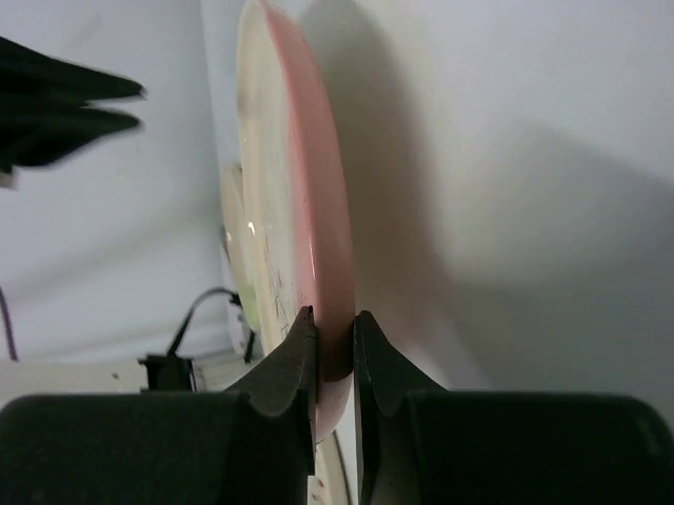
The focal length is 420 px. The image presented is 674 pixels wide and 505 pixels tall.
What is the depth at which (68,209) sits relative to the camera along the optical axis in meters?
0.705

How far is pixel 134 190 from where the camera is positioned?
0.732 metres

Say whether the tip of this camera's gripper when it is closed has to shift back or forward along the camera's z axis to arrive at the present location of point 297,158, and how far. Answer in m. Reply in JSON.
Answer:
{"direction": "back", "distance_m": 0.028}

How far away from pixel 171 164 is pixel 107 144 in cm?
10.1

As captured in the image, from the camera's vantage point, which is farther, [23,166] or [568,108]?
[23,166]

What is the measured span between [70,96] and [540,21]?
229mm

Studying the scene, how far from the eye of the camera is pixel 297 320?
13.0cm

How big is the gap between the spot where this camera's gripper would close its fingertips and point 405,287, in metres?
0.029

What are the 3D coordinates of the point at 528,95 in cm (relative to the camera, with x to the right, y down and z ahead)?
(4.0, -3.6, 9.1)

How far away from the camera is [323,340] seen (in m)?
0.122

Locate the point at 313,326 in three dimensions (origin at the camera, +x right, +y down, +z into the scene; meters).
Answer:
(-0.009, 0.021, 0.123)

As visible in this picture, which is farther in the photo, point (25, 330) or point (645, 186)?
point (25, 330)

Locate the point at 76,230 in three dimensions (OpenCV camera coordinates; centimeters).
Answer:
(-47.8, -4.8, 73.0)

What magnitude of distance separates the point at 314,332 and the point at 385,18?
0.105 m

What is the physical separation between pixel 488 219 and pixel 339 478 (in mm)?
252

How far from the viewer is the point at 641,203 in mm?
73

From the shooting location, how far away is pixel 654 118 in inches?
2.69

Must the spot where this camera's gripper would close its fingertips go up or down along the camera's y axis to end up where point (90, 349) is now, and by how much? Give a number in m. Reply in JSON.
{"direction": "down", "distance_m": 0.175}

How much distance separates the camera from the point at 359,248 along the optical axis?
0.194 metres

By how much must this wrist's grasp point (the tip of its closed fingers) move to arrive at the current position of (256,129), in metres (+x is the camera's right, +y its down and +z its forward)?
(-0.051, -0.100, 0.104)

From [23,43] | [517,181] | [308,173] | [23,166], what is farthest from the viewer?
[23,43]

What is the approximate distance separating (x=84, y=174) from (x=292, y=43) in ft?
2.278

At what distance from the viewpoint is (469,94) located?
107mm

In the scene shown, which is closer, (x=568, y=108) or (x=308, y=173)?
(x=568, y=108)

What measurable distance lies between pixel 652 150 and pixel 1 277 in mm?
925

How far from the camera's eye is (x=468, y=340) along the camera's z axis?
127mm

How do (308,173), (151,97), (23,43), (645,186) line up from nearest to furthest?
(645,186) → (308,173) → (23,43) → (151,97)
